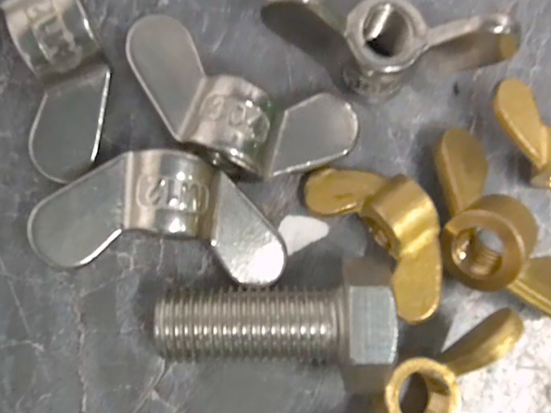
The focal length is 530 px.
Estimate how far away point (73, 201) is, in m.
0.10
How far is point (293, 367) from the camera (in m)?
0.12
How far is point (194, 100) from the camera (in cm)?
11.1
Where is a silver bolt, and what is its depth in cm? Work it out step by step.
Position in the image: (321, 327)
Edges: (154, 324), (397, 324)
Size in pixels = 397 − 154 = 243 px
Real size ≈ 4.8 cm
Distance from the camera = focal length × real size ÷ size in pixels = 530 × 4.8 ÷ 243 = 10.5 cm
